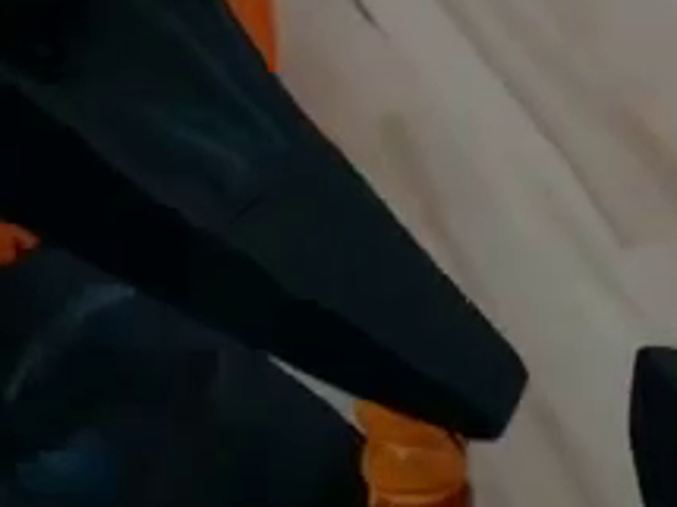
(1) Does point (458, 17) lie farther from the camera than point (45, 83)?
Options: No | Yes
Solution: Yes
(2) Which one is closer to the lens, point (656, 11) or point (162, 423), in this image?
Options: point (656, 11) | point (162, 423)
Solution: point (162, 423)
(3) Compare point (325, 64) with point (130, 86): which one is closer to the camera?
Options: point (130, 86) | point (325, 64)
Solution: point (130, 86)
(4) Distance between point (45, 83) and point (656, 11) please
Options: 254 millimetres | 168 millimetres | 386 millimetres
Solution: 254 millimetres
(5) Report the depth value at point (637, 162).
Options: 128 millimetres | 279 millimetres
Solution: 279 millimetres
(6) Roughly how far is point (162, 423) from point (325, 64) in the actual scene?
Options: 57 millimetres | 122 millimetres | 261 millimetres
Solution: 261 millimetres
(7) Point (637, 162) is how far from point (458, 17)?
Options: 86 millimetres | 28 millimetres | 49 millimetres | 151 millimetres
Solution: 86 millimetres
